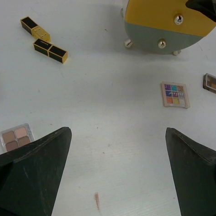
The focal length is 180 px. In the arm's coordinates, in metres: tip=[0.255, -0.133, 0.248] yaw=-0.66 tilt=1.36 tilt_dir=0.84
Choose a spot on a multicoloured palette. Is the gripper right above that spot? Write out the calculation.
Multicoloured palette: pixel (175, 94)
Where the gripper would land: (87, 171)
Error right in the picture ≈ 0.211 m
Error up in the picture ≈ 0.202 m
Picture right, in the arm's axes = (cos(yaw), sin(yaw)) = (cos(-0.66), sin(-0.66)) = (0.790, -0.613)
Picture up, in the arm's axes = (-sin(yaw), cos(yaw)) = (0.613, 0.790)
Move = error right * picture right + error up * picture up = 0.211 * (0.790, -0.613) + 0.202 * (0.613, 0.790) = (0.291, 0.030) m
Goal = tip + move = (0.255, -0.133) + (0.291, 0.030) = (0.546, -0.103) m
Length of the move = sqrt(0.291^2 + 0.030^2) = 0.293 m
Lined up (within 0.02 m)? 0.293 >= 0.02, so no
